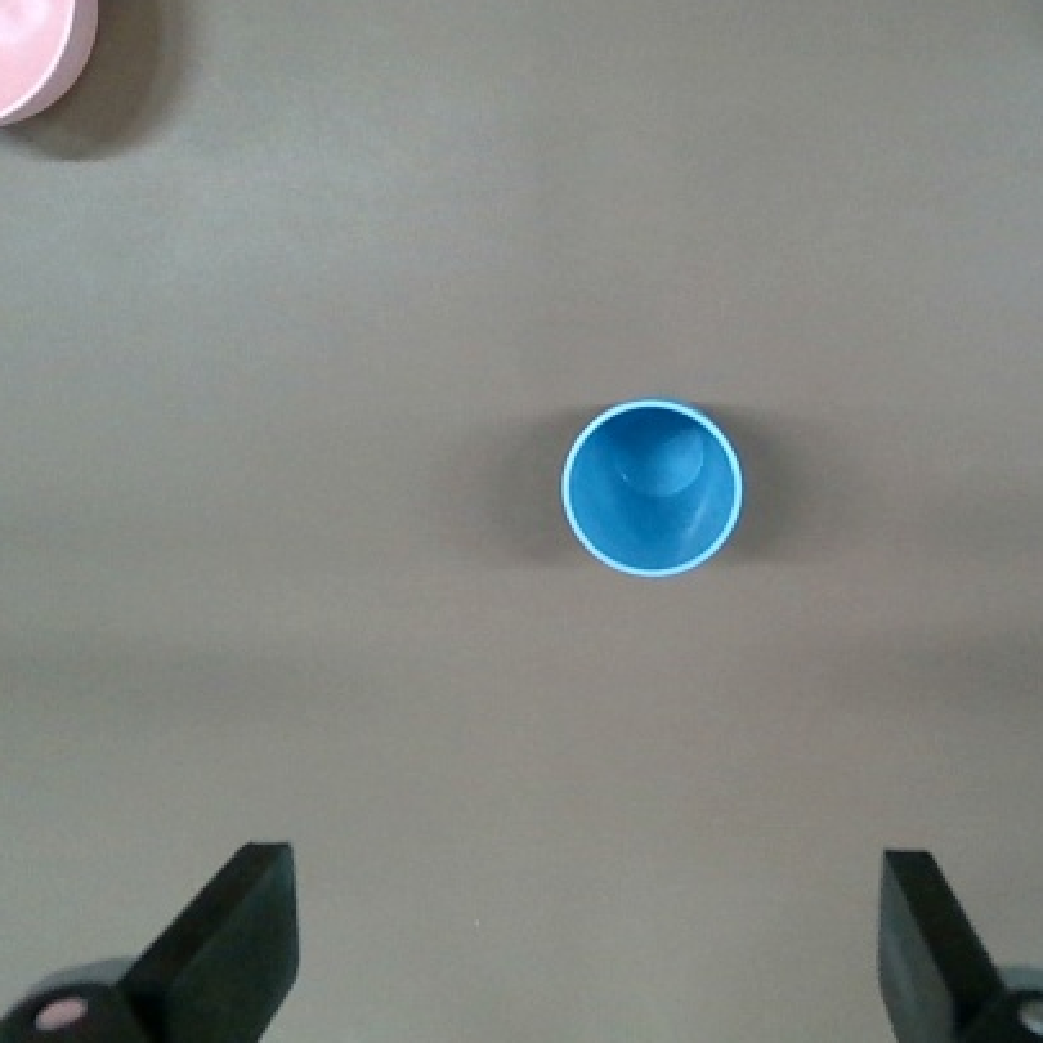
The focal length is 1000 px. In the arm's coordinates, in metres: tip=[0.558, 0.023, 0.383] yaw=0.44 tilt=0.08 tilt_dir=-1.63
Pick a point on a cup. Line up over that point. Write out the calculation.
Cup: pixel (652, 475)
Where the gripper would land: (663, 490)
Offset right in the image: about -0.006 m
Offset up in the image: about 0.008 m
Image right, in the arm's axes = (cos(yaw), sin(yaw)) = (cos(0.44), sin(0.44)) = (0.905, 0.426)
Image up, in the arm's axes = (-sin(yaw), cos(yaw)) = (-0.426, 0.905)
Move = offset right * image right + offset up * image up = -0.006 * (0.905, 0.426) + 0.008 * (-0.426, 0.905) = (-0.009, 0.005) m
Goal = tip + move = (0.558, 0.023) + (-0.009, 0.005) = (0.549, 0.028) m
Distance to move = sqrt((-0.009)^2 + 0.005^2) = 0.010 m
Lined up to begin with (within 0.02 m)? 0.010 < 0.02, so yes
